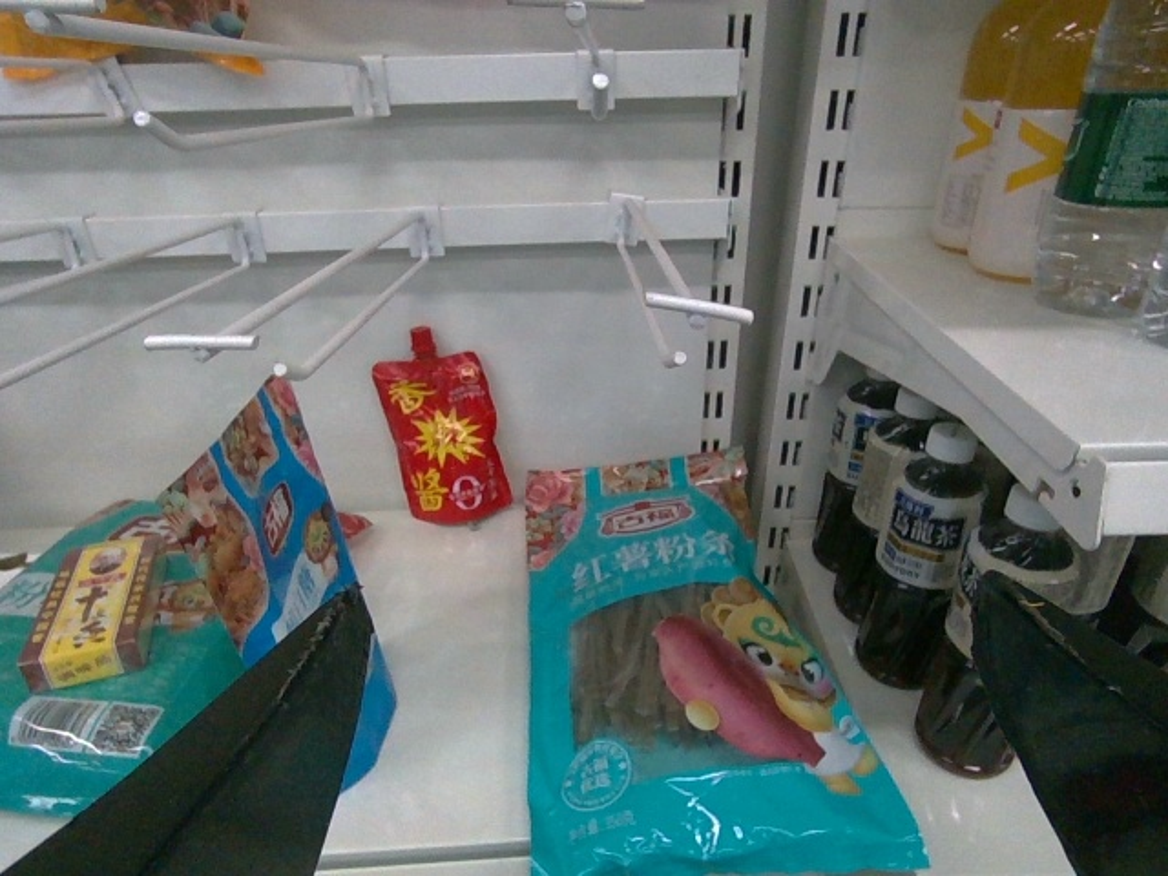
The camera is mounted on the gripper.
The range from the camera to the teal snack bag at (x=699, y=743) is 0.408 m.
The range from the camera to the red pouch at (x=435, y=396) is 0.630 m.
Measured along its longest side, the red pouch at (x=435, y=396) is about 0.178 m.
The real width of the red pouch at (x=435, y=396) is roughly 0.090 m.
